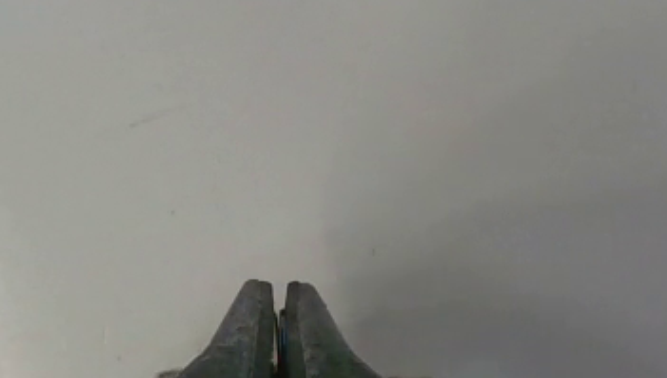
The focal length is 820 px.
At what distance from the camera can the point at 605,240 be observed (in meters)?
0.186

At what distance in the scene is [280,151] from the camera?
187mm

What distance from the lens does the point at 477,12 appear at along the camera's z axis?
7.51 inches

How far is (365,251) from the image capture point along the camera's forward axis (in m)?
0.185

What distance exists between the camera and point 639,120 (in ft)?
0.618

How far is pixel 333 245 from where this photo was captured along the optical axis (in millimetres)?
185

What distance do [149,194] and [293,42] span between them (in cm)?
4.8

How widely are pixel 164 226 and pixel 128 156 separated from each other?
18mm

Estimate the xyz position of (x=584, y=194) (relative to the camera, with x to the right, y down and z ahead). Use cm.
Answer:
(5.6, 0.1, 18.7)

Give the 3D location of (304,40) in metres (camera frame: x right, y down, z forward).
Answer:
(-0.007, -0.034, 0.190)

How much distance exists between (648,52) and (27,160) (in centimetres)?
14.5

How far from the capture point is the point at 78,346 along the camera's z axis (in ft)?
0.595

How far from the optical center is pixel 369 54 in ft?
0.622

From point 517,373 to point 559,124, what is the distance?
0.057 meters

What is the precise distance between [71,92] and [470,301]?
10.3 centimetres

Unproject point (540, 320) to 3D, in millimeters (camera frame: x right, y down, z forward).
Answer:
(46, 29, 183)

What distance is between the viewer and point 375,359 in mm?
182

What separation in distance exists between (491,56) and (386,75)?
0.024m
